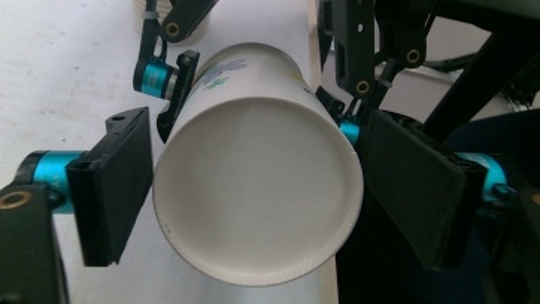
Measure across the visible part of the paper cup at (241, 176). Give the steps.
Actual size ≈ 4.8 cm
Opposite edges: (163, 230), (330, 117)
Size in the image = √((330 - 163)² + (230 - 117)²) = 202 px
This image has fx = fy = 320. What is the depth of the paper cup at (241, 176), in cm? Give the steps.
Distance from the camera = focal length × actual size / size in the image = 320 × 4.8 / 202 = 7.6 cm
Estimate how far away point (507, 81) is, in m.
0.39
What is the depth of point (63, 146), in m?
0.22
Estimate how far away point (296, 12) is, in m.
0.35
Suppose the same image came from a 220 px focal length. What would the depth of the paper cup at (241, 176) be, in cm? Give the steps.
Distance from the camera = focal length × actual size / size in the image = 220 × 4.8 / 202 = 5.2 cm
